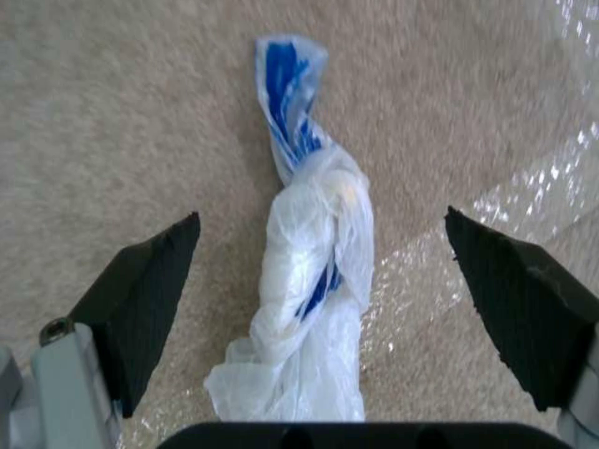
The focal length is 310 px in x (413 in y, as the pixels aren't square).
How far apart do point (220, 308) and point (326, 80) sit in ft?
0.376

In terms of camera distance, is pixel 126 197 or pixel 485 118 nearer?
pixel 126 197

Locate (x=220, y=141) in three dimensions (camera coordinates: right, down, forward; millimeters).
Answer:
(-44, -33, 167)

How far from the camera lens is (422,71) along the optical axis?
0.189m

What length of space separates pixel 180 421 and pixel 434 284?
152mm

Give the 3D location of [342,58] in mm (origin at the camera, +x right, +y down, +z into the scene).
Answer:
(25, -73, 182)

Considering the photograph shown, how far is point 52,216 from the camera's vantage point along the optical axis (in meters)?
0.152

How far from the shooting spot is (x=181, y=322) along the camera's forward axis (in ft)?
0.516

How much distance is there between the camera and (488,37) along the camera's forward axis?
199 mm

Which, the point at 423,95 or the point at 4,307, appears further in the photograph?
the point at 423,95

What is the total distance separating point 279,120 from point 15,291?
146 millimetres

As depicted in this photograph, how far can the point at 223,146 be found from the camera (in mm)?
168

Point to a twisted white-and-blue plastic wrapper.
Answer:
(312, 274)

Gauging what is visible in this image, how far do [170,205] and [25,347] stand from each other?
8.4 cm

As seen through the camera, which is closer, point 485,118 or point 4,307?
point 4,307

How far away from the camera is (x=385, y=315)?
0.173 meters

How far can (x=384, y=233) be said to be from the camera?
177 mm

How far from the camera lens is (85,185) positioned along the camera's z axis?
6.11 inches
